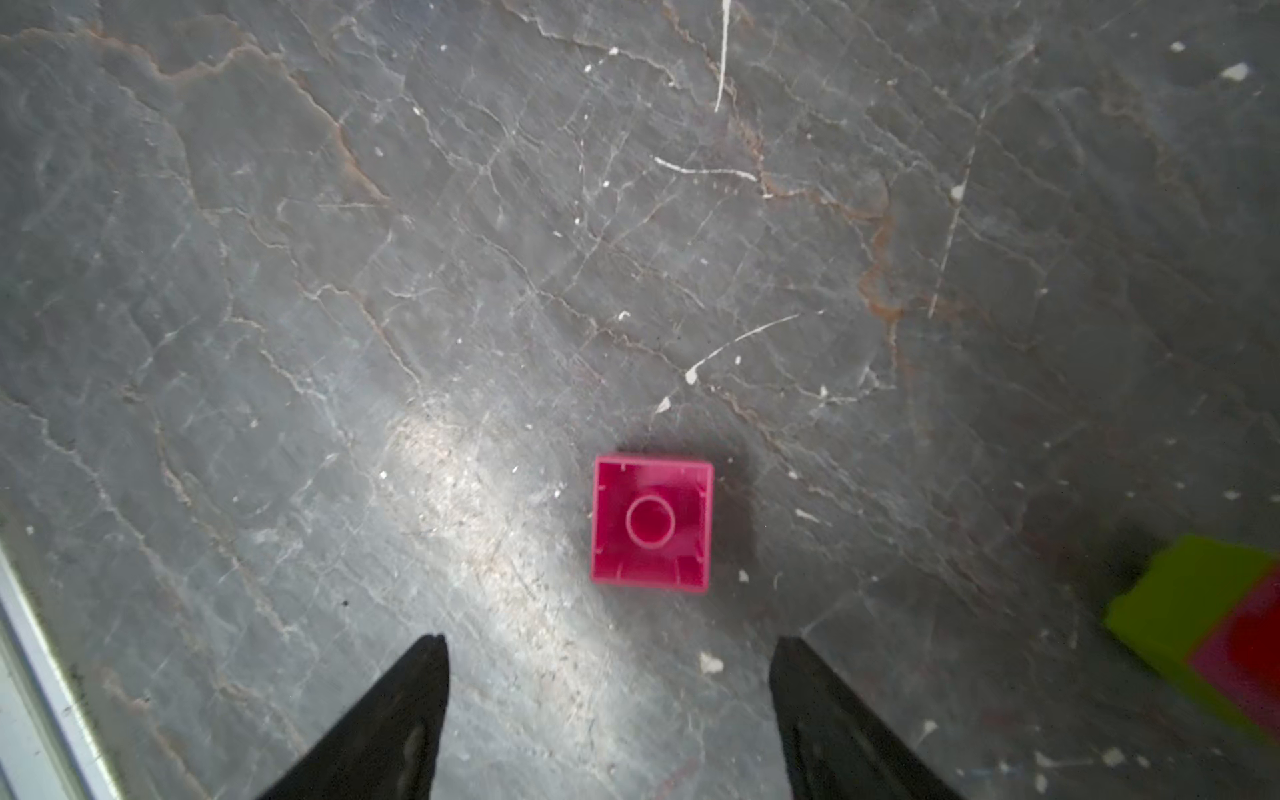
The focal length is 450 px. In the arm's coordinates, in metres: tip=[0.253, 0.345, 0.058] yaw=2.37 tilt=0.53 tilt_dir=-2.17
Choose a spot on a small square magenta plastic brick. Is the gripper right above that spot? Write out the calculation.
Small square magenta plastic brick: pixel (651, 512)
Going straight down, the gripper lands at: (636, 582)
Error right in the picture ≈ 0.005 m
Error up in the picture ≈ 0.024 m
Picture right, in the arm's axes = (cos(yaw), sin(yaw)) = (cos(2.37), sin(2.37)) = (-0.717, 0.697)
Picture up, in the arm's axes = (-sin(yaw), cos(yaw)) = (-0.697, -0.717)
Move = error right · picture right + error up · picture up = 0.005 · (-0.717, 0.697) + 0.024 · (-0.697, -0.717) = (-0.020, -0.014) m
Goal = tip + move = (0.253, 0.345) + (-0.020, -0.014) = (0.233, 0.331) m
Length of the move = √((-0.020)² + (-0.014)²) = 0.024 m
Lined up (within 0.02 m)? 0.024 ≥ 0.02, so no
